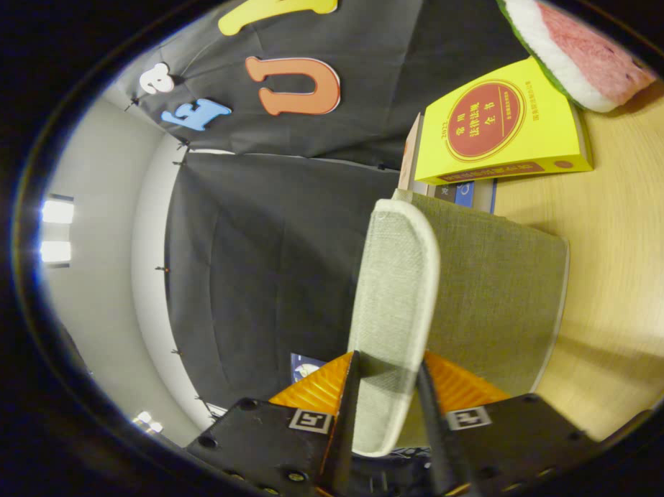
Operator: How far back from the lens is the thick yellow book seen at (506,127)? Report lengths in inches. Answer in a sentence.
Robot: In this image, the depth of the thick yellow book seen at (506,127) is roughly 6.2 in.
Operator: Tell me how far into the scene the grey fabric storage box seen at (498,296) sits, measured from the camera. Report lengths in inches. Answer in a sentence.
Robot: The camera is separated from the grey fabric storage box seen at (498,296) by 4.6 in.
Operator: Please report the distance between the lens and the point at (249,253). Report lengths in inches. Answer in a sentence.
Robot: The photo places the point at (249,253) at a depth of 40.4 in.
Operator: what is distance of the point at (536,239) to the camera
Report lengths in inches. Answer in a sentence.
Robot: The distance between the camera and the point at (536,239) comes out to 4.8 in.
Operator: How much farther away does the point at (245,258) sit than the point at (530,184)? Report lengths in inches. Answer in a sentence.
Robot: The extra depth of the point at (245,258) over the point at (530,184) is 33.1 in.
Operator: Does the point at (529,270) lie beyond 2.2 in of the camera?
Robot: Yes.
